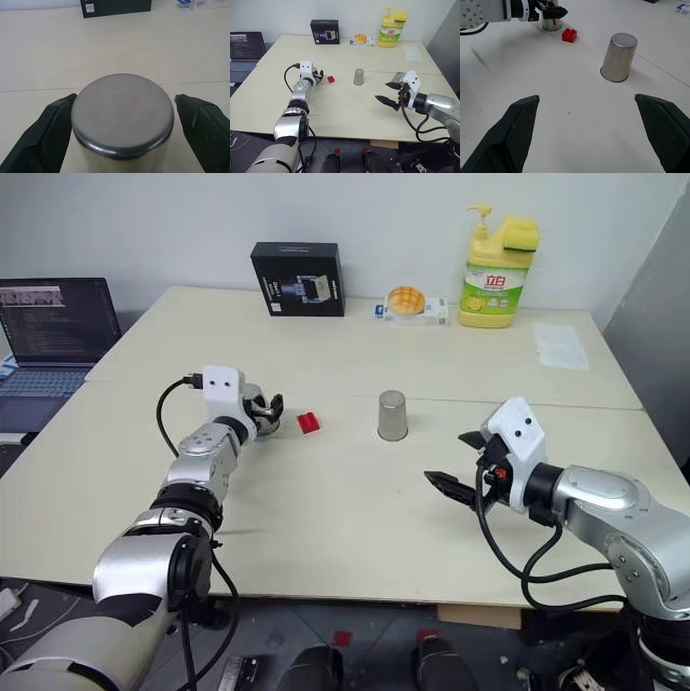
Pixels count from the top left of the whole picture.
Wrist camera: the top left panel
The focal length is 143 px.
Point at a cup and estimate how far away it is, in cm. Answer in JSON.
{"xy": [122, 119], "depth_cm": 6.2}
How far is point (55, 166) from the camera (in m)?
0.064
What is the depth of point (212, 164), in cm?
6.2
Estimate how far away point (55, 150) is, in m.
0.065
